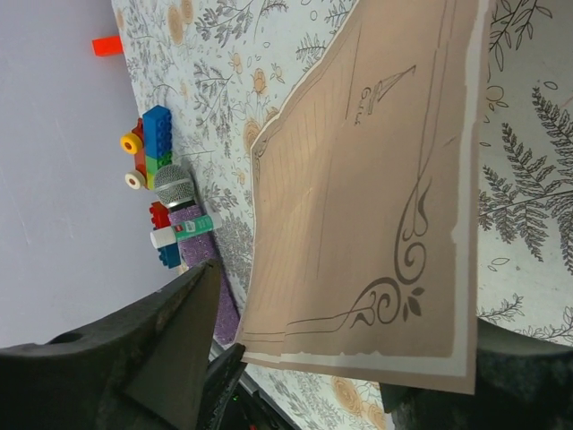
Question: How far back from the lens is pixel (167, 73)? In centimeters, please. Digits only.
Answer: 47.6

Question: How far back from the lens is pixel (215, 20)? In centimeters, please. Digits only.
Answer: 34.4

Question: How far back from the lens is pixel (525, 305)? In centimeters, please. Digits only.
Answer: 17.8

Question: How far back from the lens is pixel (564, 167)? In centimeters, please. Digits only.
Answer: 14.9

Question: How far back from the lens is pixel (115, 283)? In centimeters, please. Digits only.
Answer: 76.3

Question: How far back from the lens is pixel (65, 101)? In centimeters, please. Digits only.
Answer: 66.6

